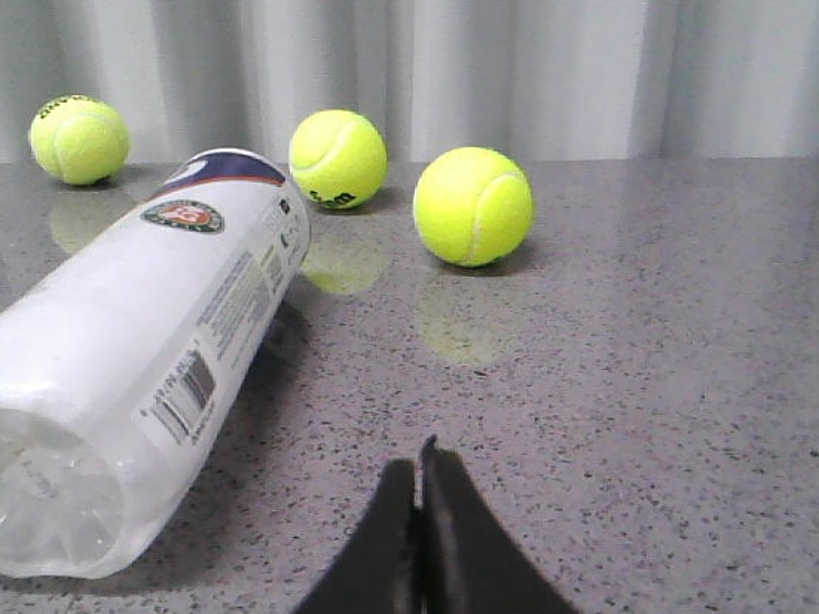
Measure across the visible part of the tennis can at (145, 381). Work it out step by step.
Physical size ≈ 7.3 cm
Endpoints: (38, 283), (213, 443)
Size in pixels = √((213 - 38)² + (443 - 283)²) = 237 px
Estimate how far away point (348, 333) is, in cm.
34.6
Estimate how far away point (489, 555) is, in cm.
8.3
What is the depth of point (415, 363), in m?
0.32
